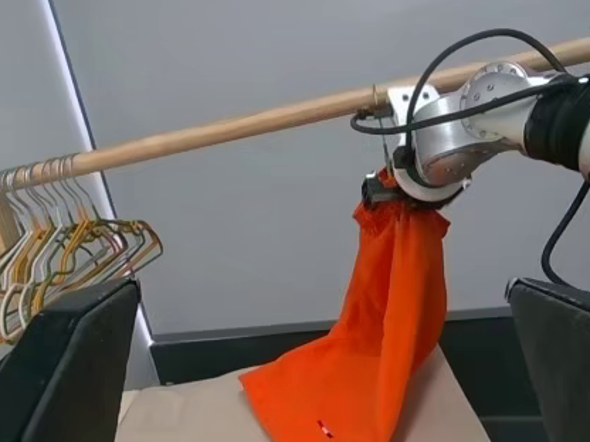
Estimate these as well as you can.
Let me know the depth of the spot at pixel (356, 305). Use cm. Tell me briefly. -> The spot at pixel (356, 305) sits 65.4 cm from the camera.
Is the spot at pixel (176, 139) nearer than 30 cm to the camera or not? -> Nope
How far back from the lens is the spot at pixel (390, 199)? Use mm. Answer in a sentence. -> From where the picture was taken, the spot at pixel (390, 199) is about 542 mm away.
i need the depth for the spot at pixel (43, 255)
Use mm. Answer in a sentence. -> The spot at pixel (43, 255) lies at roughly 695 mm from the camera.
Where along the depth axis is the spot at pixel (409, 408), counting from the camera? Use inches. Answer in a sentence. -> The spot at pixel (409, 408) lies at roughly 21.2 in from the camera.
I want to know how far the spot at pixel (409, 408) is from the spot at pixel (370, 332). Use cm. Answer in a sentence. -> The estimated distance from the spot at pixel (370, 332) to the spot at pixel (409, 408) is 12.4 cm.
